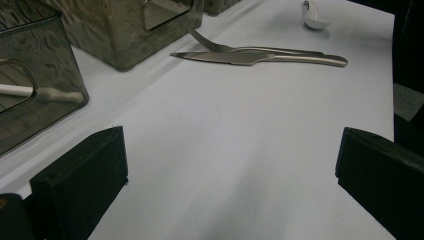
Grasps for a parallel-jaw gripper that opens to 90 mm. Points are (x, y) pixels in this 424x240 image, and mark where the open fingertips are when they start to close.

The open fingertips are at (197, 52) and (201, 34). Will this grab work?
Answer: Yes

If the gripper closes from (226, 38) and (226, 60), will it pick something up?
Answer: No

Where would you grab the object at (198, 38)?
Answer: [[202, 55], [207, 34]]

